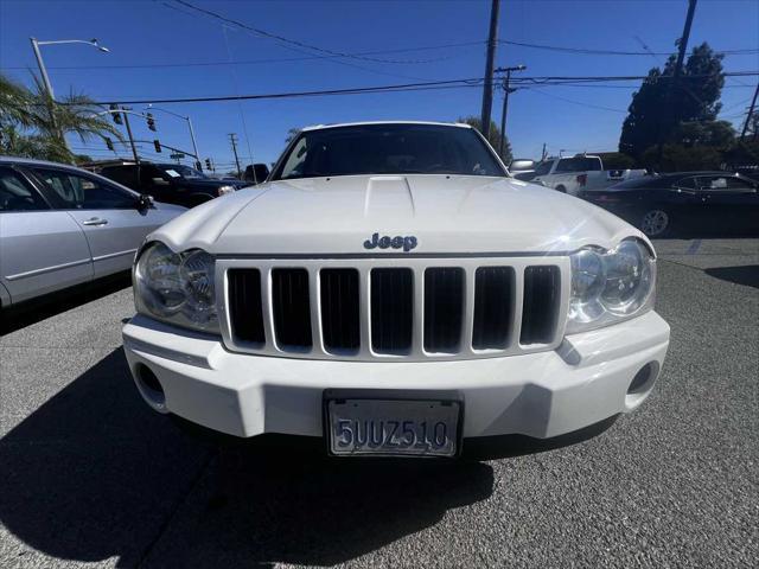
Okay, and how long is the license plate (metres)? Digits only. 0.34
How long is the jeep grille in reality (metres)? Digits only. 0.95
Estimate the actual length of the hood located at [395, 217]. (in metres) Digits only. 1.46
Please compare the license plate and the car windshield located at [389, 151] and say which is nearer to the camera. license plate
Camera-to-hood located at [395, 217] range (metres)? Digits only. 1.28
What's the z-distance of the jeep grille from the camera (metres)? Digits only. 1.22
